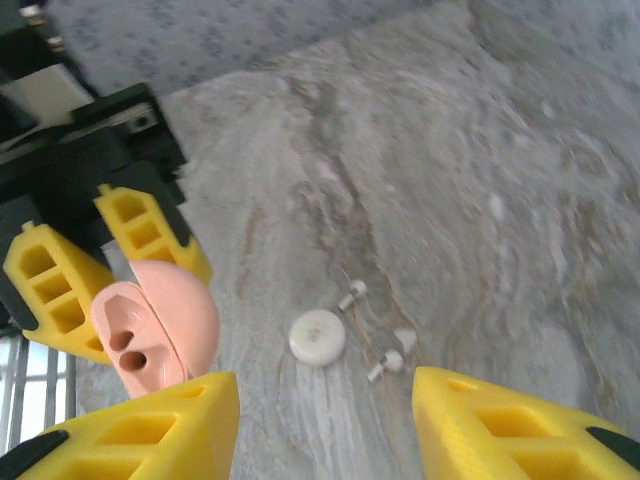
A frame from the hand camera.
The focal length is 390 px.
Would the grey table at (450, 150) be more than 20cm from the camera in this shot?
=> Yes
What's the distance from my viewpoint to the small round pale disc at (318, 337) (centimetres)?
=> The small round pale disc at (318, 337) sits about 33.0cm away.
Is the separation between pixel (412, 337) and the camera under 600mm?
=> Yes
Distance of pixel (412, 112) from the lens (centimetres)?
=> Approximately 52.1cm.
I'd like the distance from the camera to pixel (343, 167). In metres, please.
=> The depth is 0.476m.
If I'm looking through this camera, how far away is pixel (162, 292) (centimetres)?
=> Maybe 12.9cm.
